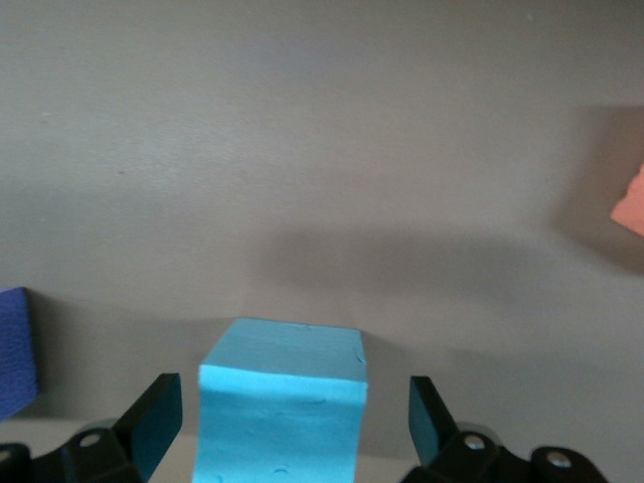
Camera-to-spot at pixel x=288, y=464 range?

14.3 cm.

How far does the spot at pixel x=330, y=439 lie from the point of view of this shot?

14.2 cm.

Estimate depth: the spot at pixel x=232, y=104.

18.9 cm.

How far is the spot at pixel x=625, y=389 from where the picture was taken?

19.9 cm.

